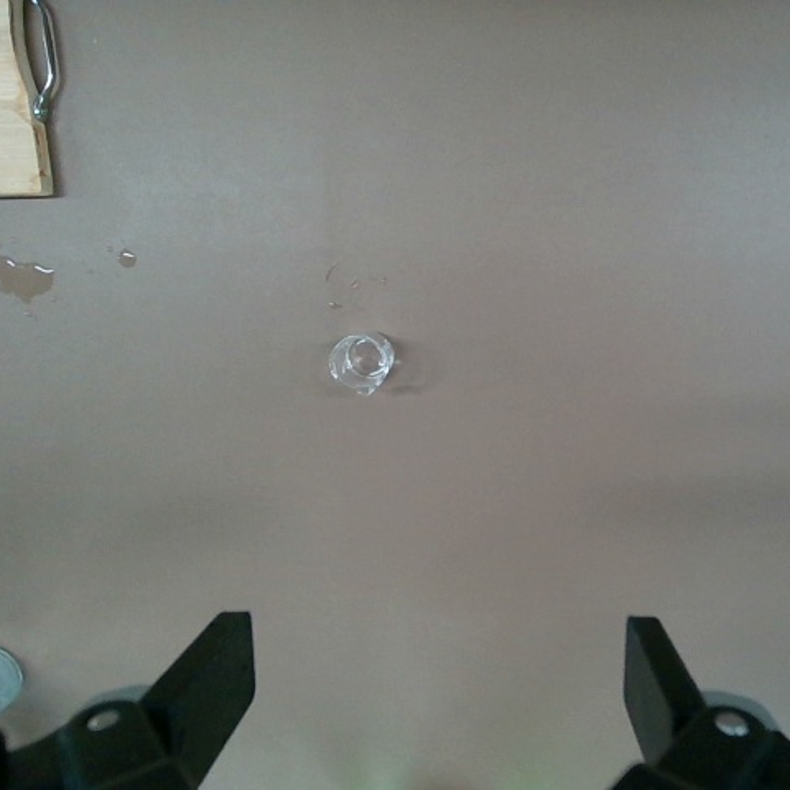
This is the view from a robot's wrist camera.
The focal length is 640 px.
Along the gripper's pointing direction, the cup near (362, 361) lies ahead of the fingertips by 43 cm.
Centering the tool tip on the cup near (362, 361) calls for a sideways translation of 10 cm left.
